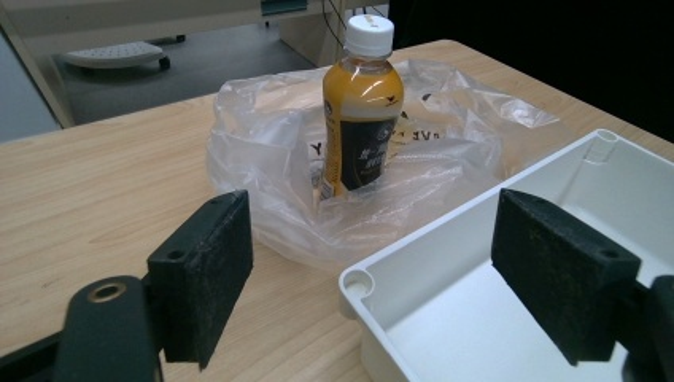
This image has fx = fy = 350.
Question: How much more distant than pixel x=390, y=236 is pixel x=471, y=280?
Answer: Approx. 0.075 m.

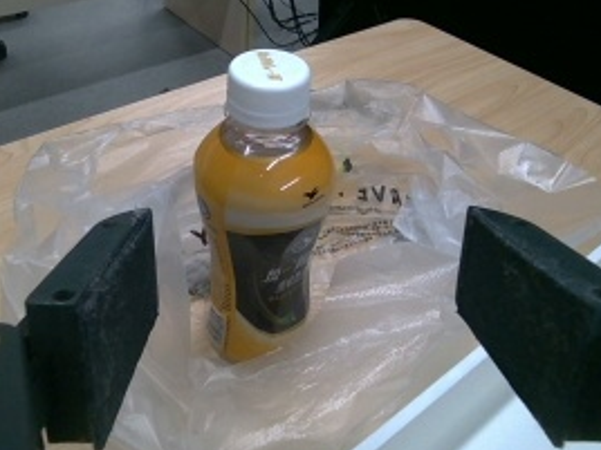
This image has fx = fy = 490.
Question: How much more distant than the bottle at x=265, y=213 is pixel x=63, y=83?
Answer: Approx. 1.314 m.

